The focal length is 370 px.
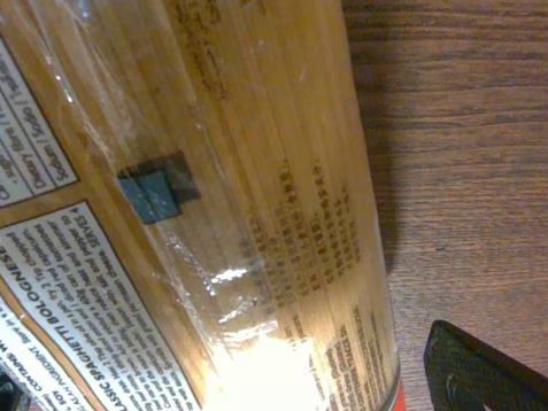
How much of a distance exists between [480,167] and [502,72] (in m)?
0.023

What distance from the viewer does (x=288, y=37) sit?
52mm

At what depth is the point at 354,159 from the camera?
0.219ft

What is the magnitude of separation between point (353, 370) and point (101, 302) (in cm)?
5.4

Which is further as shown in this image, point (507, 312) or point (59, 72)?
point (507, 312)

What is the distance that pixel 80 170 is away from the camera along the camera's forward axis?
0.159 ft

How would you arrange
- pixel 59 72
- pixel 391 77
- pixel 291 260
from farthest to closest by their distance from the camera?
pixel 391 77, pixel 291 260, pixel 59 72

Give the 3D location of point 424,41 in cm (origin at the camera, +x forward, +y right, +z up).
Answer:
(8.4, 3.3, 3.6)

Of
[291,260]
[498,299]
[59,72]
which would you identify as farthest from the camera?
[498,299]

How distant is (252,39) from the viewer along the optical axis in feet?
0.161

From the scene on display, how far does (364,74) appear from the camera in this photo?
0.276 ft

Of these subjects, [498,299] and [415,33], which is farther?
[498,299]

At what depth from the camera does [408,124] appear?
0.302 feet

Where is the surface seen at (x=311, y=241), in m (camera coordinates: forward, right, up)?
(0.065, 0.006, -0.006)

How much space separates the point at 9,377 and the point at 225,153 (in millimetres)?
58

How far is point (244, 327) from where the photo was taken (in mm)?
66

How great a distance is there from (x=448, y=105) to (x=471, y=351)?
5.5cm

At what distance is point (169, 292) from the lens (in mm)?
60

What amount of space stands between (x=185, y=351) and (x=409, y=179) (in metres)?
0.068

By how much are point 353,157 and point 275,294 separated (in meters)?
0.027

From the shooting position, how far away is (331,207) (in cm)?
6.5

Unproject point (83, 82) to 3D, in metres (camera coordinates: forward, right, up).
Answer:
(0.044, -0.024, 0.015)

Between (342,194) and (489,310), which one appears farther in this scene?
(489,310)
